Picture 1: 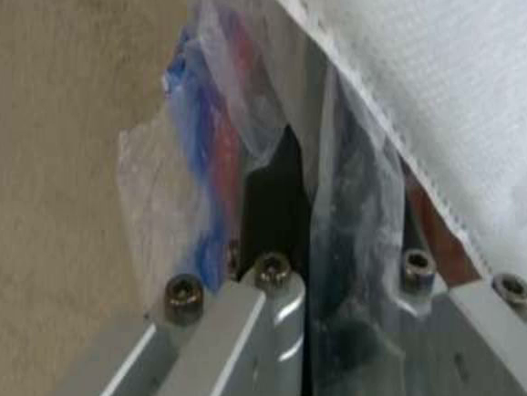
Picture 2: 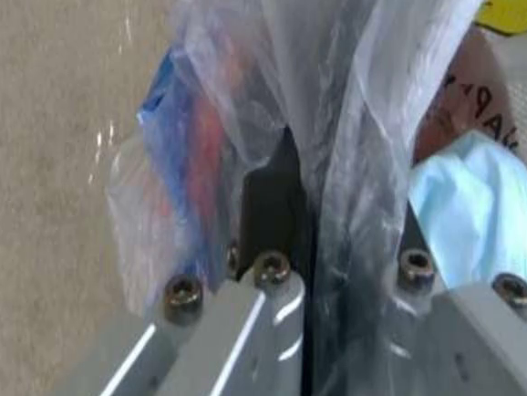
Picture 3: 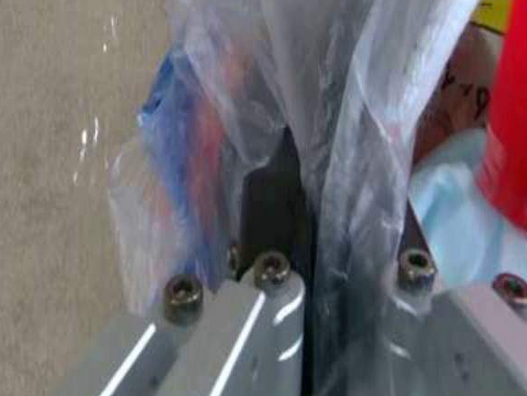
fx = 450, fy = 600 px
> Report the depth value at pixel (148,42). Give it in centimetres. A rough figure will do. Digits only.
43
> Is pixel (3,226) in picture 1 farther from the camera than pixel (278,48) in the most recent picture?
yes
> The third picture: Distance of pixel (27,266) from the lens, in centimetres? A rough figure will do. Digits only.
41
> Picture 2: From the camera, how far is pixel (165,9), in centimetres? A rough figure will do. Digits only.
43
